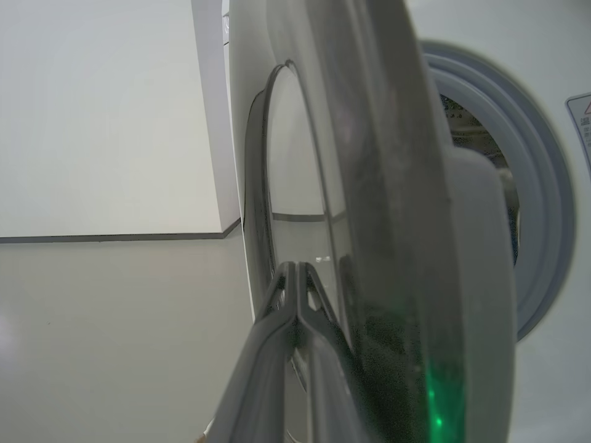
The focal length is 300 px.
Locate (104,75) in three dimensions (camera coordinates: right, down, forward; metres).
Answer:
(-0.861, -0.662, 1.314)

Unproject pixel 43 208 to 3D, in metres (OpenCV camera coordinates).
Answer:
(-1.367, -0.068, 1.565)

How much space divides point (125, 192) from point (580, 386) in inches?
66.97

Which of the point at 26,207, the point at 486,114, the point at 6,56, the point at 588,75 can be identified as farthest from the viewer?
the point at 26,207

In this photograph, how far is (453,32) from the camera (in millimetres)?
202

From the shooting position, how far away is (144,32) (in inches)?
49.00

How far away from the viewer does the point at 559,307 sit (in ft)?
0.661

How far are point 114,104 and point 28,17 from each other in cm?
52.8

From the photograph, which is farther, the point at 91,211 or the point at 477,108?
the point at 91,211

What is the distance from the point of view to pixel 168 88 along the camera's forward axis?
51.90 inches

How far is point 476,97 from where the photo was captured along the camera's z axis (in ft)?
0.665

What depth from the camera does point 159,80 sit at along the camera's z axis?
1.308 meters

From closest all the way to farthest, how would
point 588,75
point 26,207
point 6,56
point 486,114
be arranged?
point 588,75 < point 486,114 < point 6,56 < point 26,207

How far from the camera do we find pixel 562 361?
0.205 meters

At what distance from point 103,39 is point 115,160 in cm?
53.7

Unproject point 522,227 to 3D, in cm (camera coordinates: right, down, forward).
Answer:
(15.3, 0.4, 20.5)

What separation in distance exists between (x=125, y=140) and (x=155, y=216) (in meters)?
0.396

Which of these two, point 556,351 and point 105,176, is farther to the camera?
point 105,176

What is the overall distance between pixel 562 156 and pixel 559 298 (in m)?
0.093

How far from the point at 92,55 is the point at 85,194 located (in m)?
0.676

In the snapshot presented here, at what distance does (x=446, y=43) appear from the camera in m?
0.207

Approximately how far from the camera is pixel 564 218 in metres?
0.188
